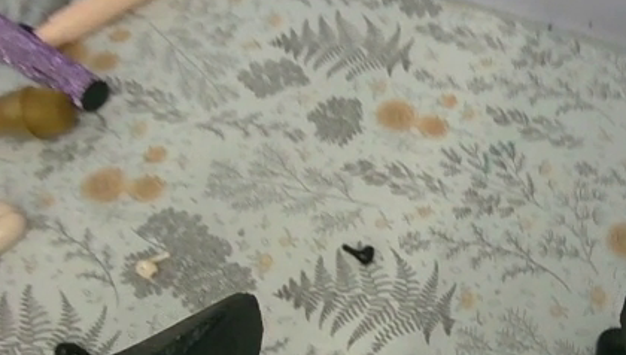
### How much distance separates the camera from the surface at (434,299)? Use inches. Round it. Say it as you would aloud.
twenty-two inches

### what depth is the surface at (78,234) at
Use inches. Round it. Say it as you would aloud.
twenty-five inches

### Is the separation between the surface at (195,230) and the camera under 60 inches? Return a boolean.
true

